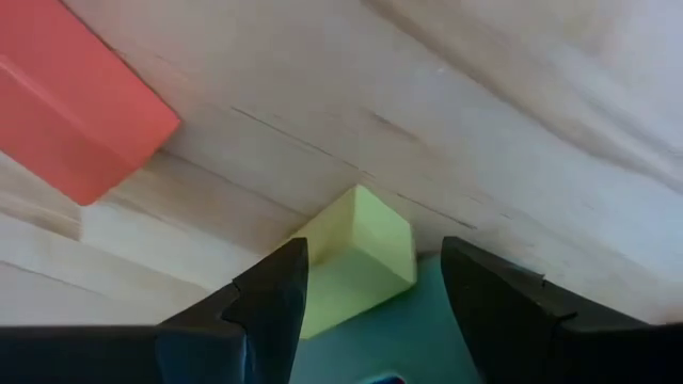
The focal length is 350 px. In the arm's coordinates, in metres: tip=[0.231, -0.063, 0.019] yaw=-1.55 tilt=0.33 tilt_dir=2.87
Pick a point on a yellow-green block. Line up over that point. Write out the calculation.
Yellow-green block: at (361, 249)
Where the gripper would land: (379, 245)
Offset right in the image ≈ -0.006 m
Offset up in the image ≈ 0.003 m
Image right, in the arm's axes = (cos(yaw), sin(yaw)) = (cos(-1.55), sin(-1.55)) = (0.021, -1.000)
Image up, in the arm's axes = (-sin(yaw), cos(yaw)) = (1.000, 0.021)
Move = offset right · image right + offset up · image up = -0.006 · (0.021, -1.000) + 0.003 · (1.000, 0.021) = (0.003, 0.006) m
Goal = tip + move = (0.231, -0.063) + (0.003, 0.006) = (0.234, -0.057) m
Length of the move = √(0.003² + 0.006²) = 0.007 m
Lined up before moving (within 0.02 m)? 0.007 < 0.02, so yes
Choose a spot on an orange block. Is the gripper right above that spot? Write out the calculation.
Orange block: at (86, 122)
Where the gripper would land: (379, 245)
Offset right in the image ≈ -0.078 m
Offset up in the image ≈ 0.042 m
Image right, in the arm's axes = (cos(yaw), sin(yaw)) = (cos(-1.55), sin(-1.55)) = (0.021, -1.000)
Image up, in the arm's axes = (-sin(yaw), cos(yaw)) = (1.000, 0.021)
Move = offset right · image right + offset up · image up = -0.078 · (0.021, -1.000) + 0.042 · (1.000, 0.021) = (0.040, 0.079) m
Goal = tip + move = (0.231, -0.063) + (0.040, 0.079) = (0.271, 0.016) m
Length of the move = √(0.040² + 0.079²) = 0.089 m
Lined up (within 0.02 m)? 0.089 ≥ 0.02, so no
